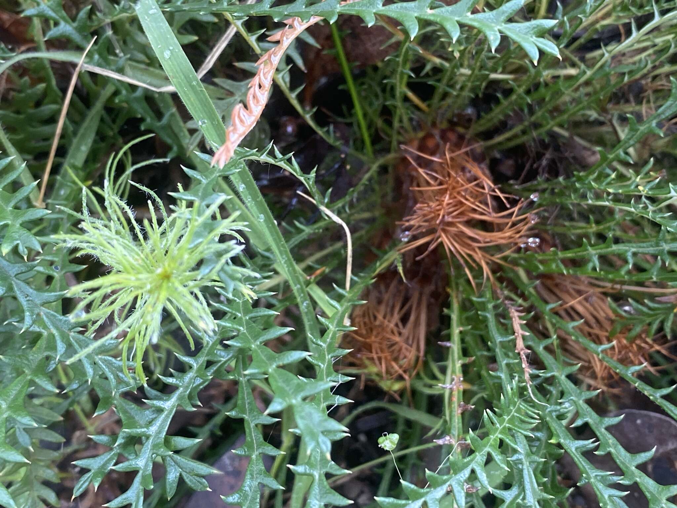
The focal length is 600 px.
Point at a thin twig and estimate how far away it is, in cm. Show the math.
Location: (61, 124)
Opposite edges: (37, 204), (94, 36)
Apparent size = sqrt((94 - 37)^2 + (204 - 36)^2) = 177 px
Real size: about 7.0 cm
Depth = focal length * real size / apparent size = 600 * 7.0 / 177 = 23.7 cm
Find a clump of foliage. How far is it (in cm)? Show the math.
Location: (153, 269)
Opposite edges: (69, 295), (240, 238)
Apparent size = sqrt((240 - 69)^2 + (295 - 238)^2) = 180 px
Real size: about 4.7 cm
Depth = focal length * real size / apparent size = 600 * 4.7 / 180 = 15.7 cm
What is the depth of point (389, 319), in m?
0.282
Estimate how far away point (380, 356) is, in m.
0.278
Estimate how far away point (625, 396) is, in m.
0.283
